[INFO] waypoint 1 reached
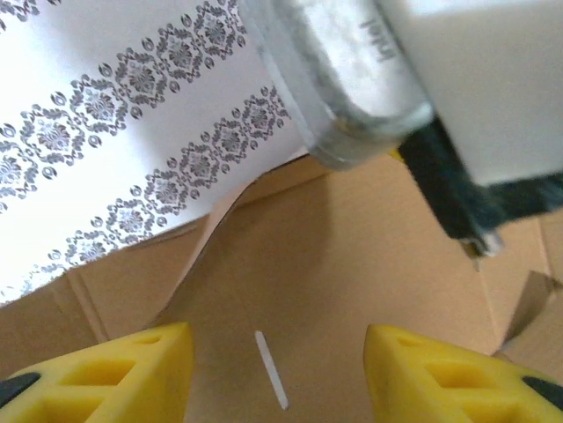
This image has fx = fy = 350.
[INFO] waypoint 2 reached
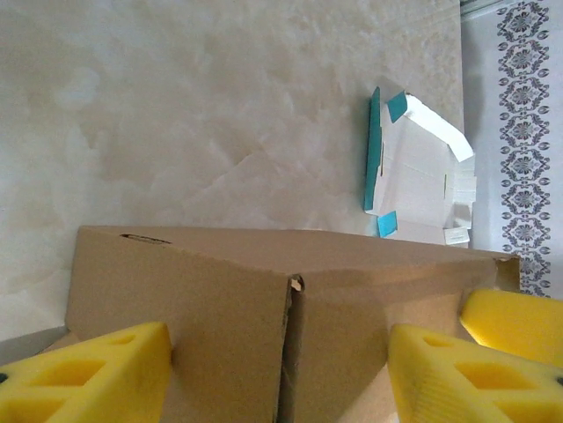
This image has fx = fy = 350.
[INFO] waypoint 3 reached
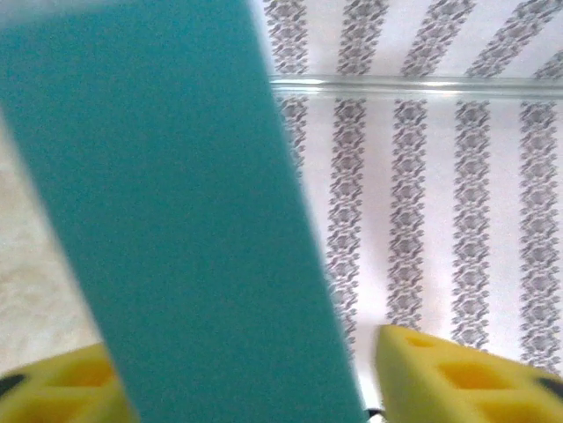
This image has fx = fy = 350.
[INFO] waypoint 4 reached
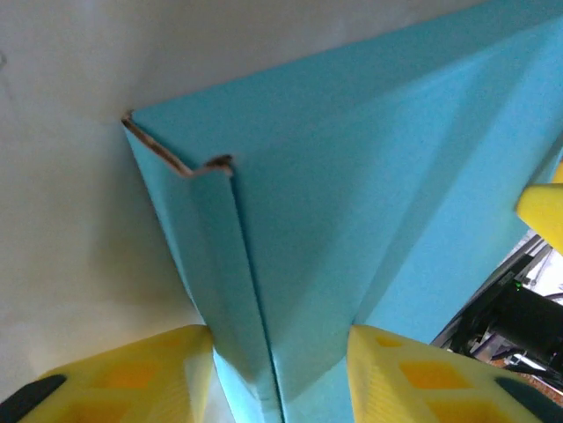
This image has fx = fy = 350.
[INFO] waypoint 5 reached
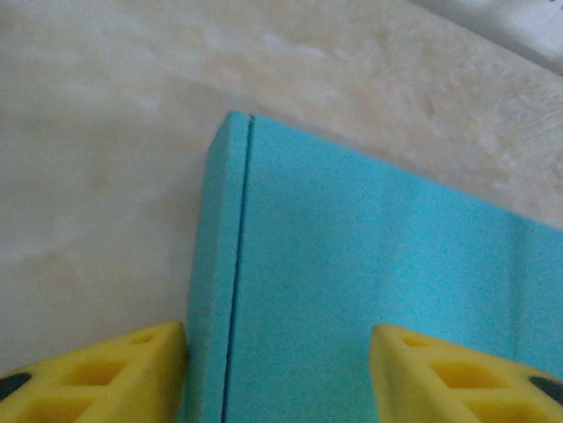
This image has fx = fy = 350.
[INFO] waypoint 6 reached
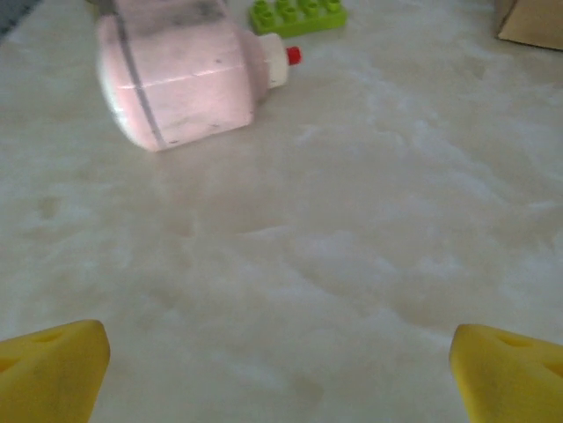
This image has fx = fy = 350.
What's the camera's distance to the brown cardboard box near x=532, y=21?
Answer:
21.4 cm
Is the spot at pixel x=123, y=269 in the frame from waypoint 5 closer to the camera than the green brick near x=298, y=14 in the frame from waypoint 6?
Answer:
Yes
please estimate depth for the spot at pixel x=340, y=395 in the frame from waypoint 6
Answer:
12.2 cm
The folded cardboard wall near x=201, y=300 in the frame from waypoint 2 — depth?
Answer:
9.0 cm
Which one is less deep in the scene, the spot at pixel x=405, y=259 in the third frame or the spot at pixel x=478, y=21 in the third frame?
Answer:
The spot at pixel x=478, y=21 in the third frame
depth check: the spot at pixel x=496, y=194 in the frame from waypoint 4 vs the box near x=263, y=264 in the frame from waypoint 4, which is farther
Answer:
The spot at pixel x=496, y=194 in the frame from waypoint 4
